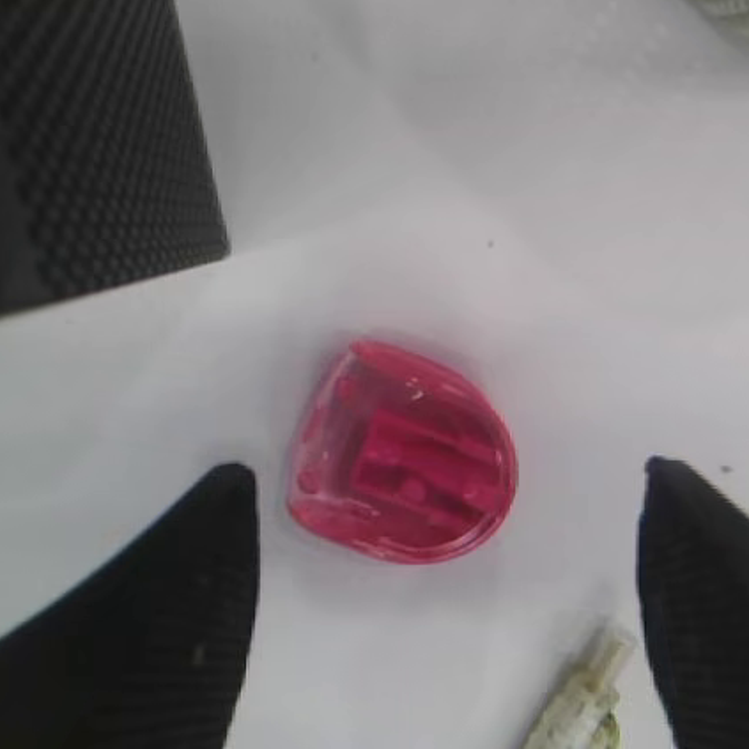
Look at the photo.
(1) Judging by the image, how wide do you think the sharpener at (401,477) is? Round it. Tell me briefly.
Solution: The true width of the sharpener at (401,477) is 0.04 meters.
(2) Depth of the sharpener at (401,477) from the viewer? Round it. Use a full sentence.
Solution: The distance from the camera to the sharpener at (401,477) comes out to 0.16 meters.
